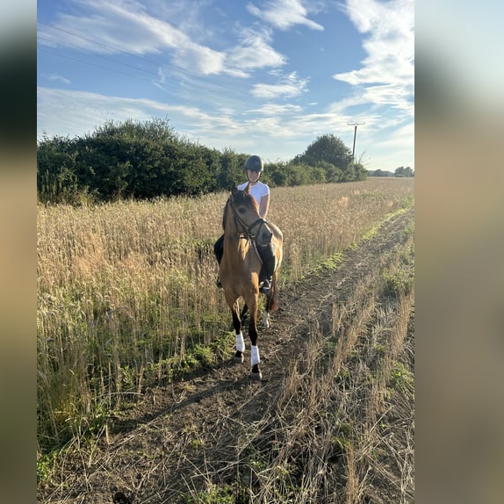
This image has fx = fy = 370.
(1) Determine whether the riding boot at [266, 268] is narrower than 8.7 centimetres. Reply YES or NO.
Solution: NO
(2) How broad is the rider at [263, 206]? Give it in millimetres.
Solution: My estimate is 470 millimetres.
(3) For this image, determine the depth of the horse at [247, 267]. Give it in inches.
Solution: Around 132.1 inches.
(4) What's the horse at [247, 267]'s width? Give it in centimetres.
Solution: Around 54.6 centimetres, I'd say.
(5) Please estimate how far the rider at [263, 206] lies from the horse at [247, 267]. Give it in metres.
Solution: 0.737 metres or so.
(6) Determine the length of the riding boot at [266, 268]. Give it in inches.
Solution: 18.6 inches.
